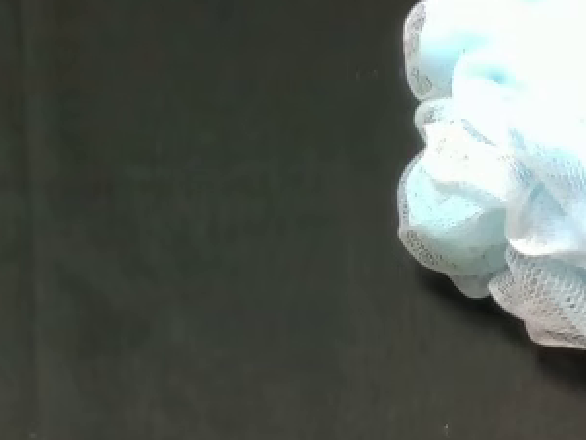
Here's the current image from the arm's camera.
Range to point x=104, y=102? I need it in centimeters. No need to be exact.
Estimated at 40 cm.

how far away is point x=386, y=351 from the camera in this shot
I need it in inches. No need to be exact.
Maybe 14 in.

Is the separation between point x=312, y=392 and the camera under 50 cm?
Yep

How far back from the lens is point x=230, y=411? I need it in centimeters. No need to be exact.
Its depth is about 35 cm.

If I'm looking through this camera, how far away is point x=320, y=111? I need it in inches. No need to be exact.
Roughly 16 in from the viewpoint.

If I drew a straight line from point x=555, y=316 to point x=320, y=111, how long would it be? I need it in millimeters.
That's roughly 110 mm.

